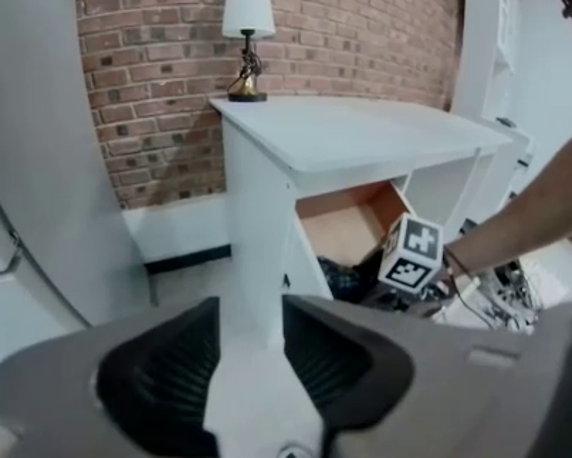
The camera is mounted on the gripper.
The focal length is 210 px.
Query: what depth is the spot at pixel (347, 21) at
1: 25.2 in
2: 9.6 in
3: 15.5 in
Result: 1
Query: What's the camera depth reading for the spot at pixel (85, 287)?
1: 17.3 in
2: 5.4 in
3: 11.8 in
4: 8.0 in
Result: 3
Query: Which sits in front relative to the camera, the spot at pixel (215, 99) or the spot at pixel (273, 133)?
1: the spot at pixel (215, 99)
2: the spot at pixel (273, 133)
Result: 2
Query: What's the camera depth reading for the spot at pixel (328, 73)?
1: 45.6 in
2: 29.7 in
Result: 2
